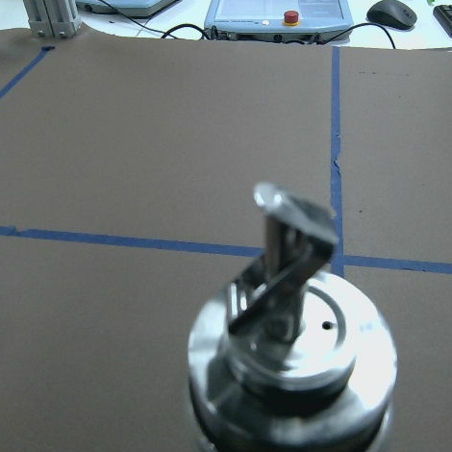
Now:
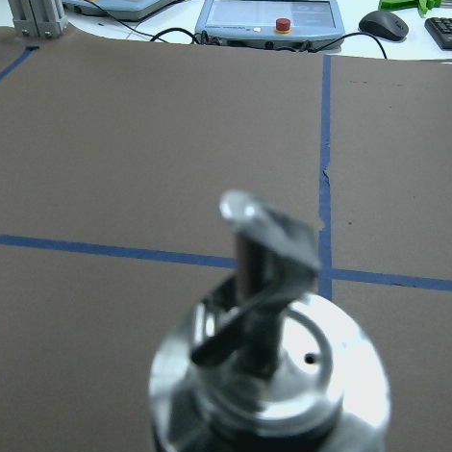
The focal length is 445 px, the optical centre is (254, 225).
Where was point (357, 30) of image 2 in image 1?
[365, 20]
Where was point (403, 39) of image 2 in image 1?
[411, 28]
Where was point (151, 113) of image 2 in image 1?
[165, 108]
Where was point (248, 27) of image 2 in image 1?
[256, 20]
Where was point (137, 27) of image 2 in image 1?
[147, 24]
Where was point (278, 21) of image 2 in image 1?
[286, 14]
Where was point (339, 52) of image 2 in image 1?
[348, 43]
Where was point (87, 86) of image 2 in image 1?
[103, 84]
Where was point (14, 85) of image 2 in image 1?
[33, 85]
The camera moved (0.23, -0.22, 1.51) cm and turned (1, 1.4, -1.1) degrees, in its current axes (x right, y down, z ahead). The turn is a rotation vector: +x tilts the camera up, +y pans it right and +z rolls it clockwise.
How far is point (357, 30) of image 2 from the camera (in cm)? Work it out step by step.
In image 1: (365, 20)
Lens distortion: small
With the camera's turn undone = (365, 20) rotated by (-1, -1.4, 1.1) degrees = (356, 33)
Shift in y = 33 - 30 = 3 px, too small to triangulate
Depth by eye ≈ 95.9 cm
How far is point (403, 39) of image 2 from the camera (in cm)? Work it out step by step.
In image 1: (411, 28)
Lens distortion: small
With the camera's turn undone = (411, 28) rotated by (-1, -1.4, 1.1) degrees = (401, 42)
Shift in y = 42 - 39 = 3 px, too small to triangulate
Depth by eye ≈ 93.7 cm
